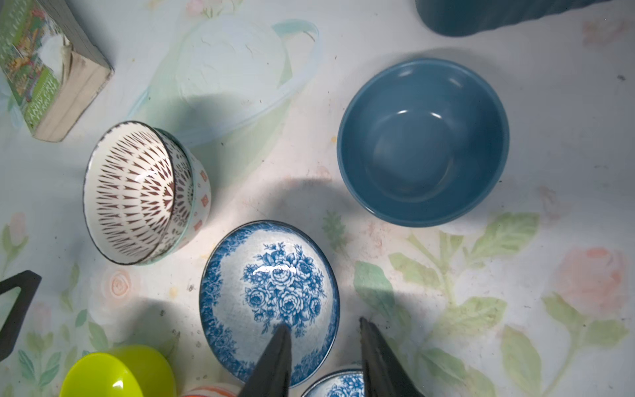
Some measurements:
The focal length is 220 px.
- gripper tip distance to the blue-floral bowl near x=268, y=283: 12.4 cm
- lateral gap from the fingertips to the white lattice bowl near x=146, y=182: 18.2 cm to the left
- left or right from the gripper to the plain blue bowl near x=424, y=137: right
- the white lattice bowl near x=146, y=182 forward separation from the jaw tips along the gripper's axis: 15.4 cm
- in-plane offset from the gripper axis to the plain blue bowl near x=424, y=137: 9.4 cm to the right, 4.8 cm up
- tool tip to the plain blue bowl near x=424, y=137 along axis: 14.3 cm
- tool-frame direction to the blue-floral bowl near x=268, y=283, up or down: down
